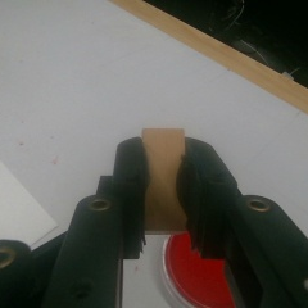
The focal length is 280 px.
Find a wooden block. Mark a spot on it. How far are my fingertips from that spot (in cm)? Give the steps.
Where the fingertips would meet: at (161, 175), depth ≈ 11.2 cm
Wooden block: at (163, 176), depth ≈ 10.0 cm
Ahead = object depth − fingertip depth = 10.0 − 11.2 = -1.2 cm
Right of the fingertips ≈ 0.0 cm
Down from the fingertips ≈ 0.0 cm
Distance = √(ahead² + right² + down²) = √((-1.2)² + 0.0² + 0.0²) = 1.2 cm
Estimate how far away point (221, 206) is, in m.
0.08
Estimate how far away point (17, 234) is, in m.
0.23
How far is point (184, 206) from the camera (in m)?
0.10
